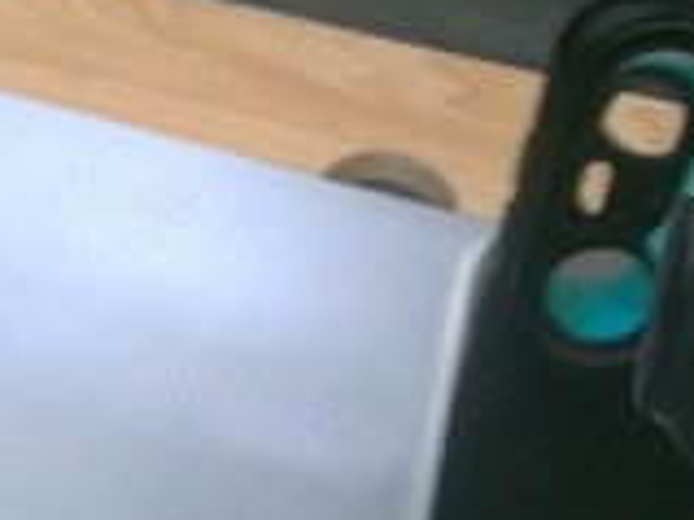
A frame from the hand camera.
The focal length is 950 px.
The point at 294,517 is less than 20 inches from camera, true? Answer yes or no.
yes
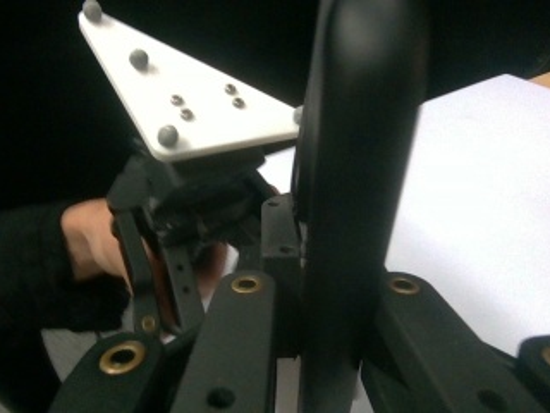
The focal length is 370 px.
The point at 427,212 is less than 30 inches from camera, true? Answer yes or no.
yes
